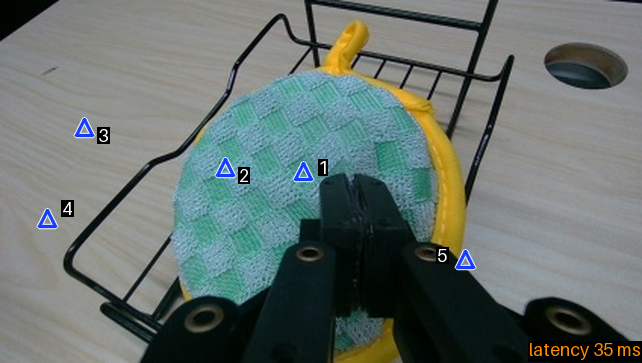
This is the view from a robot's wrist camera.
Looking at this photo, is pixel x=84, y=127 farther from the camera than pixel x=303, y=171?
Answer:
Yes.
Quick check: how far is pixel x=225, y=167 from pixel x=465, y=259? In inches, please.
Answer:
5.0
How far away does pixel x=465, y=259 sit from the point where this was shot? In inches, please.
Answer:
6.7
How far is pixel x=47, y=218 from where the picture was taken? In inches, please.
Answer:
8.7
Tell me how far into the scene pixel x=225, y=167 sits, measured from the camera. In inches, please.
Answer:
5.2
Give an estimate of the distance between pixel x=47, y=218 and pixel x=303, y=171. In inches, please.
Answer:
8.2
